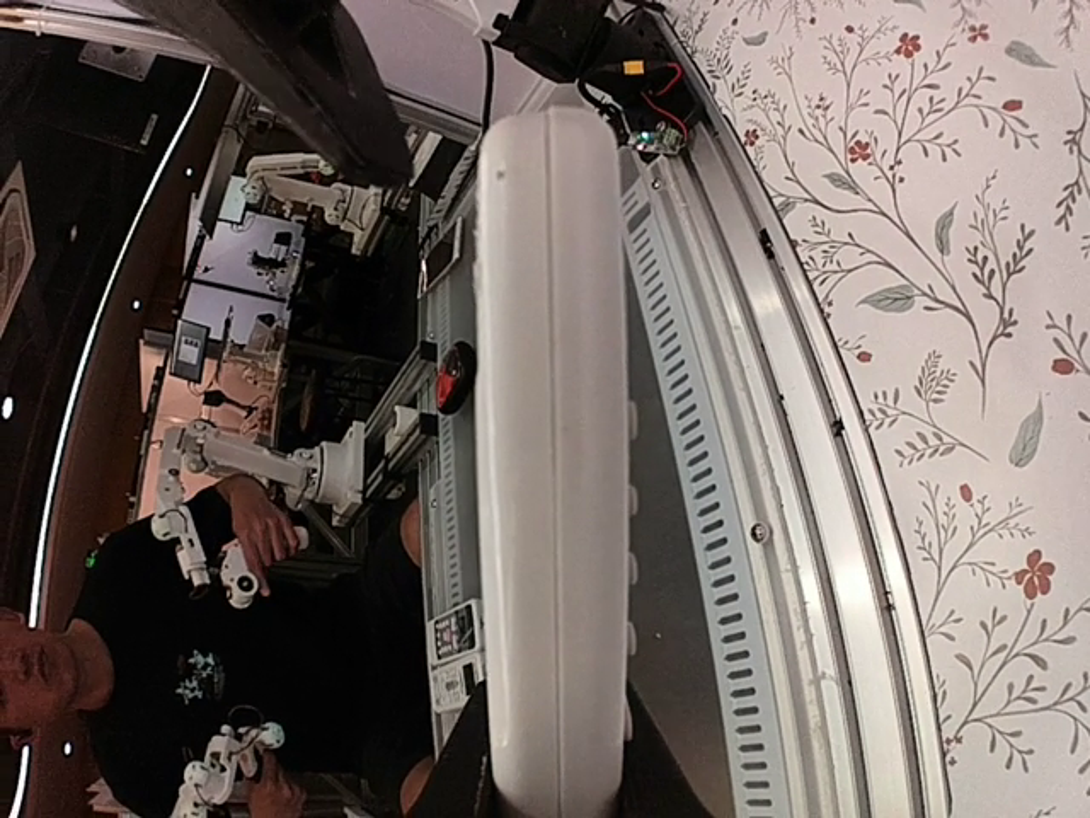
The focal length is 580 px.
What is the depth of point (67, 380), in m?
3.381
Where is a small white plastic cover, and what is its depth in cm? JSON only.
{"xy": [550, 268], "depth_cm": 5.9}
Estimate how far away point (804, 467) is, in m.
0.284
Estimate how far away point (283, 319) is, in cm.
330.8
